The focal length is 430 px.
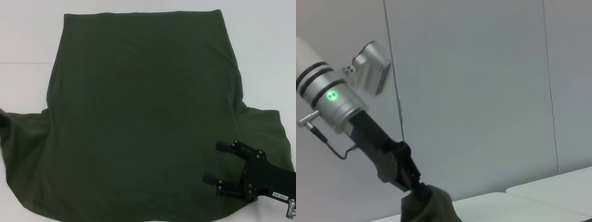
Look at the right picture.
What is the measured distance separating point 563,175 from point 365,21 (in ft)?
1.92

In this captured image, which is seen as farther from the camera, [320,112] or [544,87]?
[544,87]

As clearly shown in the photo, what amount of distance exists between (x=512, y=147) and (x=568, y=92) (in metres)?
0.21

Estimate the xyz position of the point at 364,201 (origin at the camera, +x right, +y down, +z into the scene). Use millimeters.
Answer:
(-157, 180, 845)

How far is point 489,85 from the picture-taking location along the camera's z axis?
37.75 inches

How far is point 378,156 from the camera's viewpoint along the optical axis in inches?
23.55

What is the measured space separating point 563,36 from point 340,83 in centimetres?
62.3

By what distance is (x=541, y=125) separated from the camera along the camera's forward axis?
3.373 ft

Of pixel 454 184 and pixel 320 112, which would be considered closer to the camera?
pixel 320 112

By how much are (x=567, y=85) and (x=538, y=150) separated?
0.18 meters

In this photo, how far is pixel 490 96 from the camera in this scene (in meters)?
0.96

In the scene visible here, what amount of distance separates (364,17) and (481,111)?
316mm

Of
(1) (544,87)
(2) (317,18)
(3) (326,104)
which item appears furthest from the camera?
(1) (544,87)

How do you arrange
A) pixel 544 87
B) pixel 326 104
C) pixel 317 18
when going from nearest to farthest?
pixel 326 104
pixel 317 18
pixel 544 87

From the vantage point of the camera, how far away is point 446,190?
91.8 cm

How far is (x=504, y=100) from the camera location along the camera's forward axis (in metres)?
0.98

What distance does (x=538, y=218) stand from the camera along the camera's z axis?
733 mm

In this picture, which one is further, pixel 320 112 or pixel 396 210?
pixel 396 210

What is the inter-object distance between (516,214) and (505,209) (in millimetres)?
43

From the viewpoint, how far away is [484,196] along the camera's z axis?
36.68 inches

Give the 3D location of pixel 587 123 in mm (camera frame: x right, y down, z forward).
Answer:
(367, 32, 1090)

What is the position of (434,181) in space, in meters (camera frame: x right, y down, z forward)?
(-0.021, 0.150, 0.908)

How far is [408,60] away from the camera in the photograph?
2.868ft
